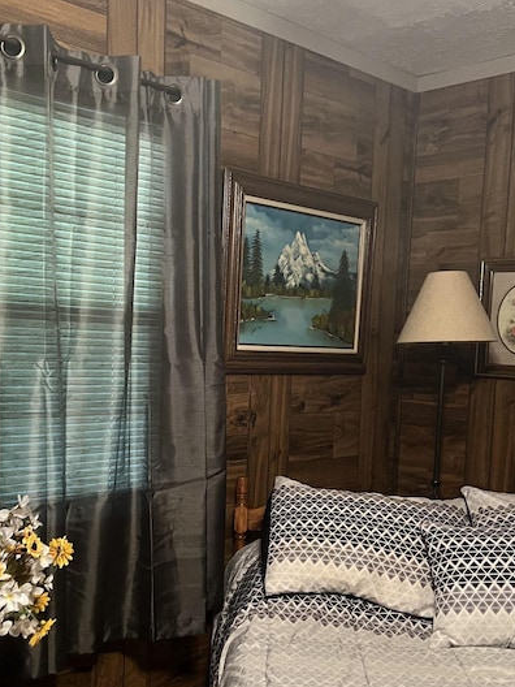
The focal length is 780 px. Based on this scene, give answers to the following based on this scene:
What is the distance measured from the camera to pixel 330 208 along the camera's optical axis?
3169 mm

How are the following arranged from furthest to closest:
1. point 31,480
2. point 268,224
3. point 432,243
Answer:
1. point 432,243
2. point 268,224
3. point 31,480

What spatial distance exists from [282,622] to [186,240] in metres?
1.20

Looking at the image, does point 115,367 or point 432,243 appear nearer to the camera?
point 115,367

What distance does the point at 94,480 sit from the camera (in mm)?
2314

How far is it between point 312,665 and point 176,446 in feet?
2.63

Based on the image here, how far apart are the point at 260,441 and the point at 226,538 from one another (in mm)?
385

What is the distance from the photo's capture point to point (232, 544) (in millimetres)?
2912

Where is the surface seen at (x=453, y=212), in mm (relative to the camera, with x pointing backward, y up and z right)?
(-3436, 556, 839)

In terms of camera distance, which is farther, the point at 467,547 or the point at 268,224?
the point at 268,224

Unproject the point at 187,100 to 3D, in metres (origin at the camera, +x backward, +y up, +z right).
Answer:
(-2.50, 0.75, -0.22)

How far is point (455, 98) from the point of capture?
3440 mm

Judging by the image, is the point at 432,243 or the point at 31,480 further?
the point at 432,243

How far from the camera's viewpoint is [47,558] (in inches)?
70.4

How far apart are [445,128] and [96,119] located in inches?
68.9

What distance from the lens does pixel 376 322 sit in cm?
345

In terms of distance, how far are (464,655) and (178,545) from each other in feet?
3.00

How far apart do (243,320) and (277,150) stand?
65 cm

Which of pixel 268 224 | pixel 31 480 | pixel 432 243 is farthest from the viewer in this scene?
pixel 432 243

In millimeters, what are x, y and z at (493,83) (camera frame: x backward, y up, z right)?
(-3317, 1056, 964)

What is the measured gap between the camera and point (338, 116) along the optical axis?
10.6 feet

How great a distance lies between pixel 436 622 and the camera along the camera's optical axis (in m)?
2.29

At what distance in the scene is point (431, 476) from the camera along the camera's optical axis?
346cm
